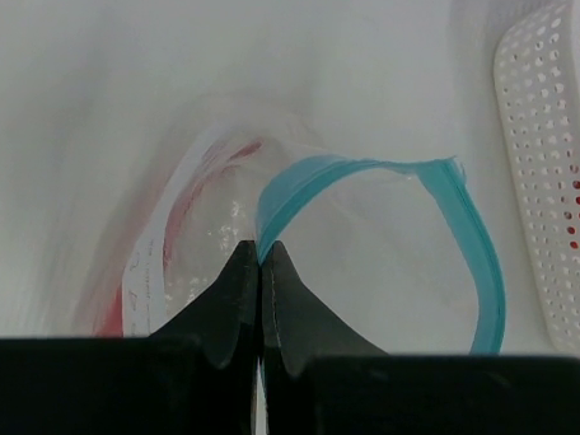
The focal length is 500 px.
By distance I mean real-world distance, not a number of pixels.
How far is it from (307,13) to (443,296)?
0.761 feet

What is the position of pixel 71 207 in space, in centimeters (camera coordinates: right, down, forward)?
(-11.8, -0.5, 26.1)

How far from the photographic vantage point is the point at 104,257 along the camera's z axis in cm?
27.0

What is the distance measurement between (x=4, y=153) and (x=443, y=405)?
26.7 centimetres

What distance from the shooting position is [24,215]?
9.83 inches

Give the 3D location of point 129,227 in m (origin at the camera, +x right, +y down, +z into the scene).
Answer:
(-0.091, 0.005, 0.276)

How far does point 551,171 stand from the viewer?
0.375 meters

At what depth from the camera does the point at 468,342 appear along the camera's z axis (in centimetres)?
40.2

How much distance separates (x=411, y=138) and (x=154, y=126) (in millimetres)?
192

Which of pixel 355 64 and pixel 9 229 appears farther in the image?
pixel 355 64

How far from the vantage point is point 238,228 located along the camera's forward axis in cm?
30.5

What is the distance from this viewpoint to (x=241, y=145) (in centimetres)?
30.7

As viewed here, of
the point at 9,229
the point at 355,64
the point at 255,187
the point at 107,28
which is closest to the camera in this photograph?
the point at 9,229

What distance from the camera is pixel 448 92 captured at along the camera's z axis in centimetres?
39.1

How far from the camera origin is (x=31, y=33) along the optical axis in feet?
0.815

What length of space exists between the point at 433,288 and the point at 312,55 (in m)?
0.194

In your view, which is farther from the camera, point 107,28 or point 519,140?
point 519,140

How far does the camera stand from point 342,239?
0.345 meters

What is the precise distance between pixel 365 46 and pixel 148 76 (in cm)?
16.0

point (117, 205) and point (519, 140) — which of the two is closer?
point (117, 205)

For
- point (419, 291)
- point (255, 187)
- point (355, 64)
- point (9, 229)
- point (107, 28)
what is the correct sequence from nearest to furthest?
point (9, 229), point (107, 28), point (255, 187), point (355, 64), point (419, 291)

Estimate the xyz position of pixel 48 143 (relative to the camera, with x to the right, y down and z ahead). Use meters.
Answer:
(-0.129, -0.040, 0.255)

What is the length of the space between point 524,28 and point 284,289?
0.364m
